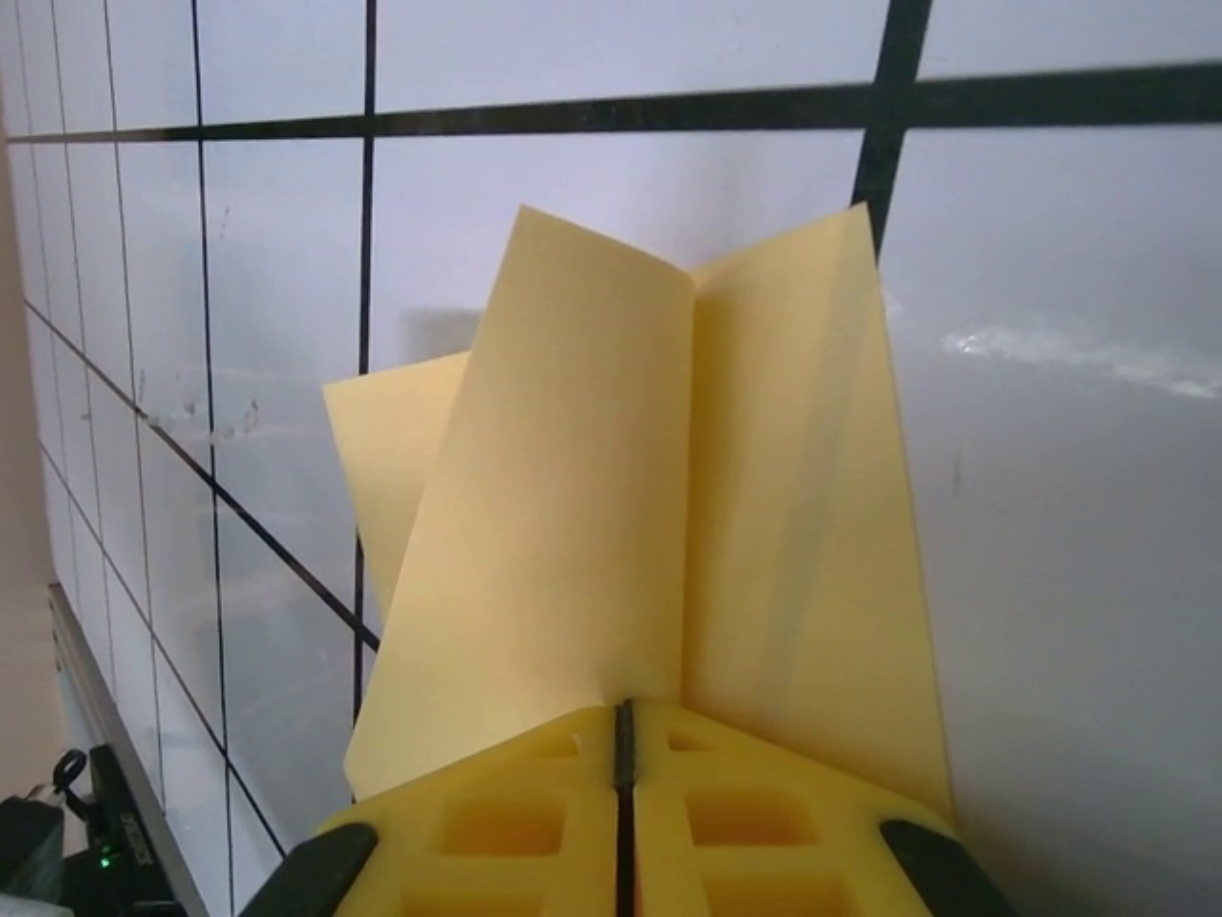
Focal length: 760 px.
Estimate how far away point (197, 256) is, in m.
0.215
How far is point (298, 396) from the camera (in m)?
0.171
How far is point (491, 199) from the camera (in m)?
0.109
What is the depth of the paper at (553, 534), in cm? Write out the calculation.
Real size ≈ 3.2 cm
Opposite edges: (423, 497), (682, 571)
Size in pixels = √((682 - 423)² + (571 - 497)²) = 269 px
Depth = focal length × real size / size in pixels = 760 × 3.2 / 269 = 9.0 cm
